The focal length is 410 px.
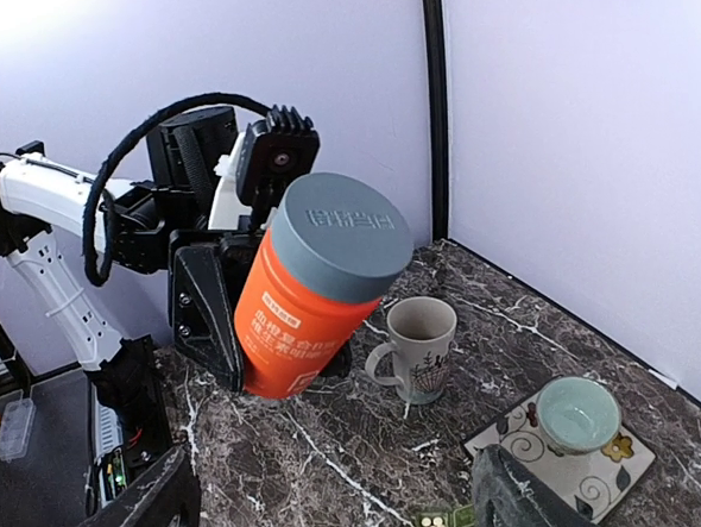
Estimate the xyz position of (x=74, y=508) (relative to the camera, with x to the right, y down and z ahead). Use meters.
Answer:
(-0.389, 0.350, 0.412)

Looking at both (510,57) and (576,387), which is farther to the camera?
(510,57)

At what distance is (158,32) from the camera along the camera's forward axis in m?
0.532

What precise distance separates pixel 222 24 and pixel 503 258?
2.389 ft

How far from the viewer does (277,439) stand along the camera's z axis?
534 mm

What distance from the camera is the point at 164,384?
630 millimetres

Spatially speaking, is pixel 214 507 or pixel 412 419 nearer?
pixel 214 507

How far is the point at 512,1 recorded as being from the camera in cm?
58.9

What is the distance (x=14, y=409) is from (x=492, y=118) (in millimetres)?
1089

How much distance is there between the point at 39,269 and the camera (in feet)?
1.323

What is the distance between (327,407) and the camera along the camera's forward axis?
22.78 inches

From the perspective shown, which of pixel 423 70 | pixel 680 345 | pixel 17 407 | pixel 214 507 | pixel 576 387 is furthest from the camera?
pixel 423 70

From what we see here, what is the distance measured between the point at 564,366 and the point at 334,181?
0.594 m

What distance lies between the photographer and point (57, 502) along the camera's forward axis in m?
0.417

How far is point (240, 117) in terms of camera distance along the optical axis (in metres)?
0.676

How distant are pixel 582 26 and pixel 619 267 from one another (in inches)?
15.79

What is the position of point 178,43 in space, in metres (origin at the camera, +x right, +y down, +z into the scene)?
(-0.277, -0.360, 0.557)

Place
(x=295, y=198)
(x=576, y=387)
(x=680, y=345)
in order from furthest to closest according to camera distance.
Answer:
1. (x=680, y=345)
2. (x=576, y=387)
3. (x=295, y=198)

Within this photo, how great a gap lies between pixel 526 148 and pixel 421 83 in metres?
0.279

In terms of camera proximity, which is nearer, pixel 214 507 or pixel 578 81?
pixel 214 507

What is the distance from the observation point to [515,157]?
73.6 centimetres

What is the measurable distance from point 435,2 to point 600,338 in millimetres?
735

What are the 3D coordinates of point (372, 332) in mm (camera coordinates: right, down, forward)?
(39, 122, 714)
